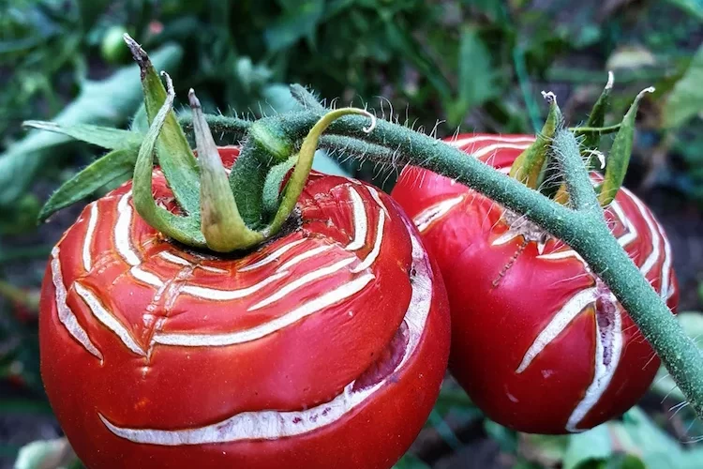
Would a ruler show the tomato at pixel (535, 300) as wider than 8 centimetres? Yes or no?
No

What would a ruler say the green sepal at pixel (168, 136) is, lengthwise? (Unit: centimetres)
It's 3.7 centimetres long.

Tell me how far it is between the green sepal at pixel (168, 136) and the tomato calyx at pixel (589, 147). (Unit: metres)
It's about 0.089 metres.

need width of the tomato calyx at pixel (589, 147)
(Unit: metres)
That'd be about 0.033 metres.

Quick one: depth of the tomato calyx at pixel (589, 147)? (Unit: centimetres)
22.7 centimetres.

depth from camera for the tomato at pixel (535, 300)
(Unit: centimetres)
The camera is 21.2 centimetres from the tomato at pixel (535, 300).

